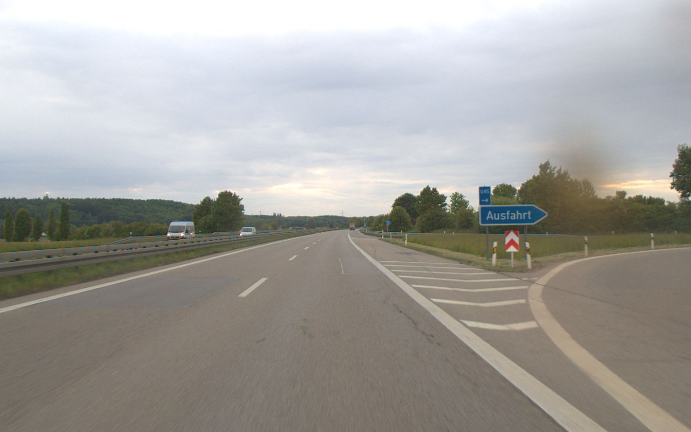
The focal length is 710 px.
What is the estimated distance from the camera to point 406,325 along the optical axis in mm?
11111

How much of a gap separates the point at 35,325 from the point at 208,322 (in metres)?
2.61

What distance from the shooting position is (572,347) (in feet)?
29.8

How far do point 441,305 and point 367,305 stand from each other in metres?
1.43

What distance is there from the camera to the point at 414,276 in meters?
22.3

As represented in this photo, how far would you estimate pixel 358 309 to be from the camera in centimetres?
1332

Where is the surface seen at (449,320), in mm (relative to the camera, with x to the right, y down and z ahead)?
(1716, 1648, 11732)

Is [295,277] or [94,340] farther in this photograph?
[295,277]

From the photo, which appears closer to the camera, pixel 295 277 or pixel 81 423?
pixel 81 423

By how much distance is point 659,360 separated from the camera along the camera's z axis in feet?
27.0

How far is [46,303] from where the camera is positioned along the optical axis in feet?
46.1

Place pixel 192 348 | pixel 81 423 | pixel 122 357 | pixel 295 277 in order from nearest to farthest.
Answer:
pixel 81 423, pixel 122 357, pixel 192 348, pixel 295 277

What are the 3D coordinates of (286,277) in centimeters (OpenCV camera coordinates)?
(-180, 178, 2145)

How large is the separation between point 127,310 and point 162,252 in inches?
725

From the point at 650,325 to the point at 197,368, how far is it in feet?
24.4

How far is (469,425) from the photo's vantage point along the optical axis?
18.1 feet

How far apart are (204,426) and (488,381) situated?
301cm

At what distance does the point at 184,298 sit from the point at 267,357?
705 centimetres

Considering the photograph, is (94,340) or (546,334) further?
(546,334)

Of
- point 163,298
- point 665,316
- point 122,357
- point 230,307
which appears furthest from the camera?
point 163,298

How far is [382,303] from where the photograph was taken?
1445 cm

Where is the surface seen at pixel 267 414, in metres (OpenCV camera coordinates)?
(-0.64, 1.54, 5.79)

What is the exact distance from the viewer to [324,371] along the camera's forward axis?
25.0 ft
